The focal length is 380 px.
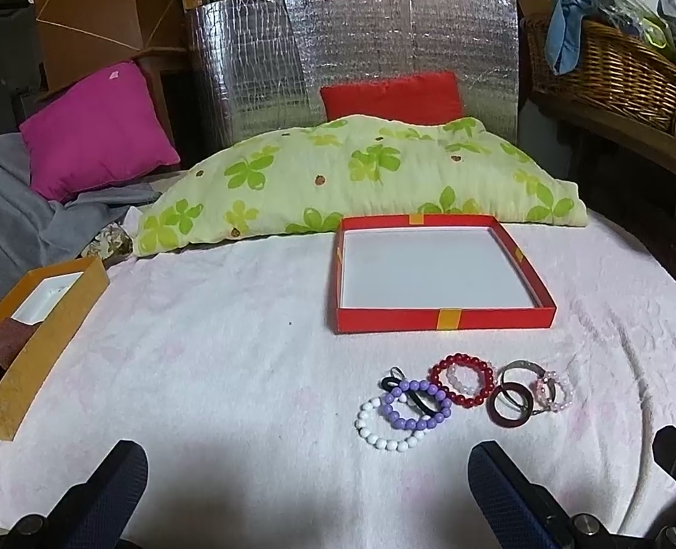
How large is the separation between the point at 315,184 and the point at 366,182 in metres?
0.088

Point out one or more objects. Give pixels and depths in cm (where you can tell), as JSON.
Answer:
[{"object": "purple bead bracelet", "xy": [416, 404]}, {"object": "orange box", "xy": [16, 345], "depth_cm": 37.3}, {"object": "dark maroon bangle", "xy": [512, 404]}, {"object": "empty red box", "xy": [440, 276], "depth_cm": 50.7}, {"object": "red bead bracelet", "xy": [461, 380]}, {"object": "pink-white towel", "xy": [212, 382], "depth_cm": 37.4}]

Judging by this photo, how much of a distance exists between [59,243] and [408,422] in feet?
2.423

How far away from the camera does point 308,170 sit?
658mm

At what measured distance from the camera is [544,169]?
114.0 cm

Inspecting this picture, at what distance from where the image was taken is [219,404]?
0.347 m

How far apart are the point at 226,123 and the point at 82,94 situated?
0.499 m

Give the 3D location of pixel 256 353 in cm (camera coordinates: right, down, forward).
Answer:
(-9.1, 8.8, 40.9)

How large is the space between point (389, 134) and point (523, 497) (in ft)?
2.686

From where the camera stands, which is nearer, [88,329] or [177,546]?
[177,546]

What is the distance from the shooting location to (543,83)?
80.6 centimetres

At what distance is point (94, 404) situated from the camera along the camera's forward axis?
35.2 cm

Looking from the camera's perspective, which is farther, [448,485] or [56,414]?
[56,414]

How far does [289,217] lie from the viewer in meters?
0.645

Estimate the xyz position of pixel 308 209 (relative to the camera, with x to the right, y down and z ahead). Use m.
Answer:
(-0.049, -0.112, 0.642)

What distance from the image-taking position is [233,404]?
0.348 metres

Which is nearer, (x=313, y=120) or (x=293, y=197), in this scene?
(x=293, y=197)

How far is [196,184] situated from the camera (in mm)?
697
